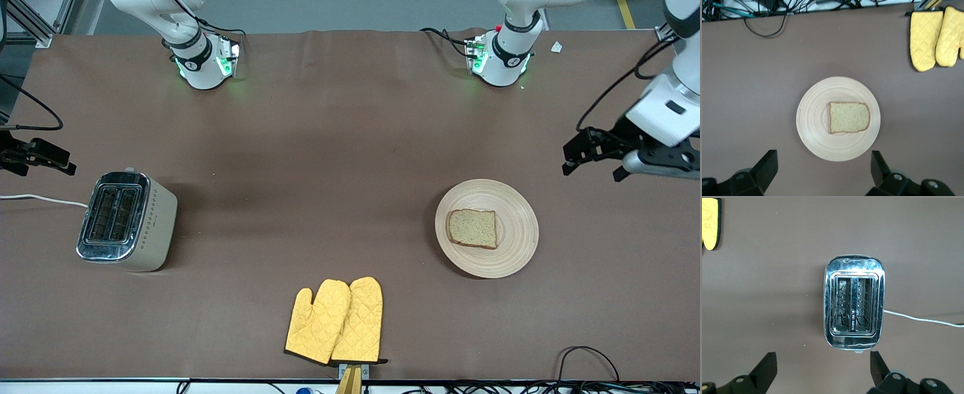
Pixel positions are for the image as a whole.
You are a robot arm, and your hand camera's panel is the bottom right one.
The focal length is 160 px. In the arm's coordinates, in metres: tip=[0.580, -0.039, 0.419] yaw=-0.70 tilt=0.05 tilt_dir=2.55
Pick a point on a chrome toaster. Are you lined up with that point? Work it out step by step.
Chrome toaster: pixel (854, 308)
Going straight down, the gripper lands at: (833, 308)
Offset right in the image ≈ 0.052 m
Offset up in the image ≈ 0.000 m
Image right, in the arm's axes = (cos(yaw), sin(yaw)) = (cos(-0.70), sin(-0.70)) = (0.765, -0.644)
Image up, in the arm's axes = (-sin(yaw), cos(yaw)) = (0.644, 0.765)
Move = offset right × image right + offset up × image up = 0.052 × (0.765, -0.644) + 0.000 × (0.644, 0.765) = (0.040, -0.033) m
Target = tip + move = (0.580, -0.039) + (0.040, -0.033) = (0.620, -0.072) m
Length of the move = √(0.040² + (-0.033)²) = 0.052 m
Lined up (within 0.02 m)? 0.052 ≥ 0.02, so no
